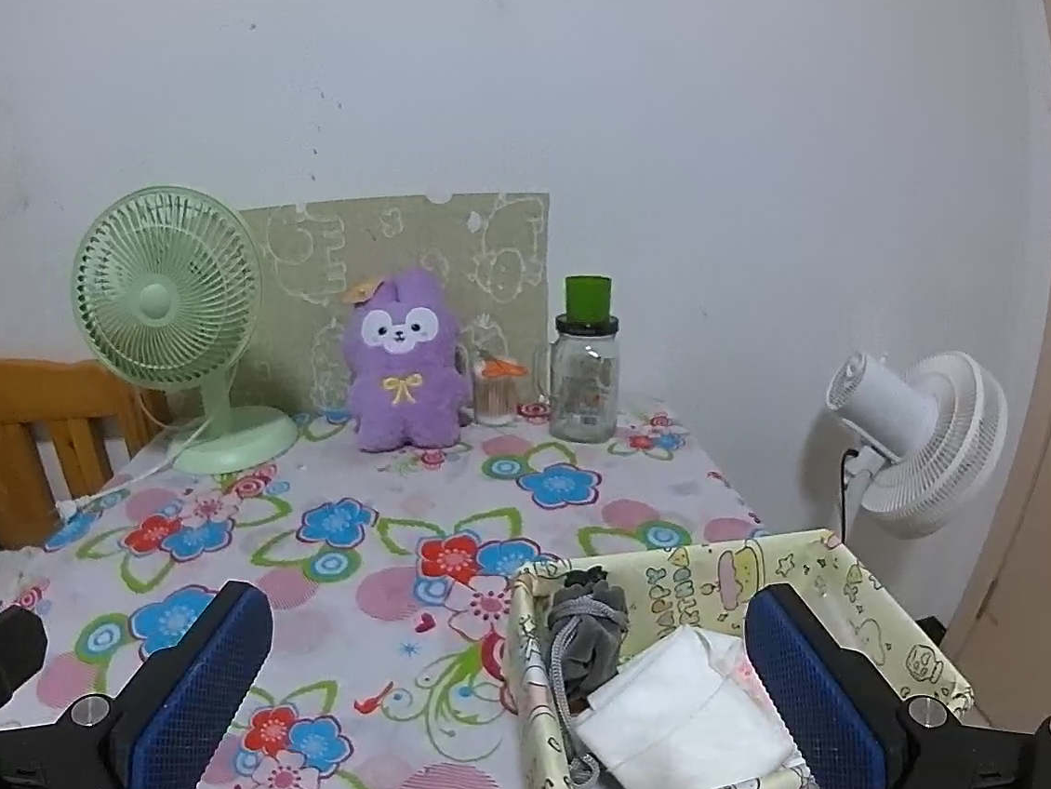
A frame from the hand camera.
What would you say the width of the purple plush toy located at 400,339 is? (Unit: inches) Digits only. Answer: 5.1
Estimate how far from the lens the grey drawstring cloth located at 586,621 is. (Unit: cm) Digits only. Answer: 24.1
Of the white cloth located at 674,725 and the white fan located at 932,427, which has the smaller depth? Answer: white cloth
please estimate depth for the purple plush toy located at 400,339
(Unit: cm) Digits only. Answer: 64.8
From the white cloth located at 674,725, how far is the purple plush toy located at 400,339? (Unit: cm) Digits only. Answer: 52.7
